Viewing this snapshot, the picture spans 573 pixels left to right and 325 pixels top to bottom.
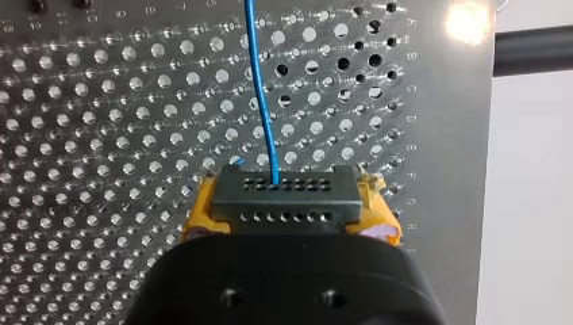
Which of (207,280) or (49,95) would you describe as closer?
(207,280)

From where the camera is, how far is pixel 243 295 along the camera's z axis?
0.241 ft

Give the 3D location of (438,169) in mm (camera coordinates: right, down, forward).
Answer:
(113, -3, 306)

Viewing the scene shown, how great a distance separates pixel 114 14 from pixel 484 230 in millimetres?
321

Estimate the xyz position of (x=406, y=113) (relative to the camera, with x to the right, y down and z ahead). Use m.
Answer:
(0.085, -0.043, 0.292)

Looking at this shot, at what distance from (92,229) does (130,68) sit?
0.133 metres

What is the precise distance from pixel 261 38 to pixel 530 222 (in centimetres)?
25.9

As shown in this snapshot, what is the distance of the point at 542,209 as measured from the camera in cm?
32.9

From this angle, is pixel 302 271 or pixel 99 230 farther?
pixel 99 230

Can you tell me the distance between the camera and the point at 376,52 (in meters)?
0.277

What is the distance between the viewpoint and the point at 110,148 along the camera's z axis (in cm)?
29.8

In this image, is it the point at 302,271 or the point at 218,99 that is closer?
the point at 302,271

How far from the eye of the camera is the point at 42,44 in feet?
0.905

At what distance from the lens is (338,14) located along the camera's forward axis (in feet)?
0.874

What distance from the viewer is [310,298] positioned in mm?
73

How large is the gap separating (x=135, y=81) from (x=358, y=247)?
241 millimetres

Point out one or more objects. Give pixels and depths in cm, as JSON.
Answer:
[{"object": "connector", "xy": [284, 197], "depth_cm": 11.6}]

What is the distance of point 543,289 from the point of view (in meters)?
0.357
